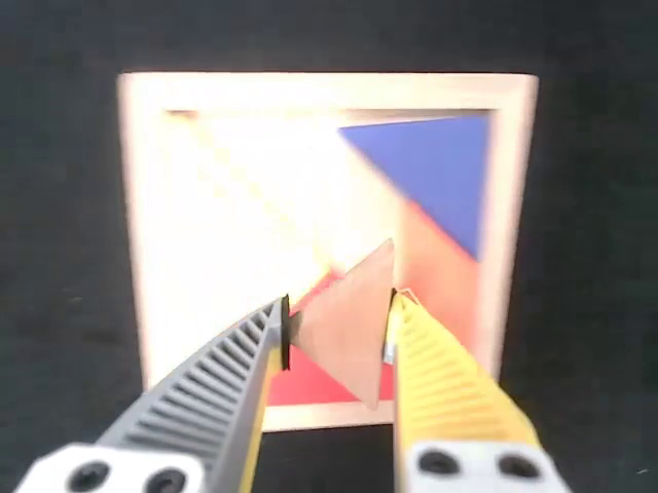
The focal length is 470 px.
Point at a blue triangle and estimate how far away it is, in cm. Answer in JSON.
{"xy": [433, 158], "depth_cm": 14.8}
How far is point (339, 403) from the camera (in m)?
0.168
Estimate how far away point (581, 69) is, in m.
0.147
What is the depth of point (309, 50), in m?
0.140
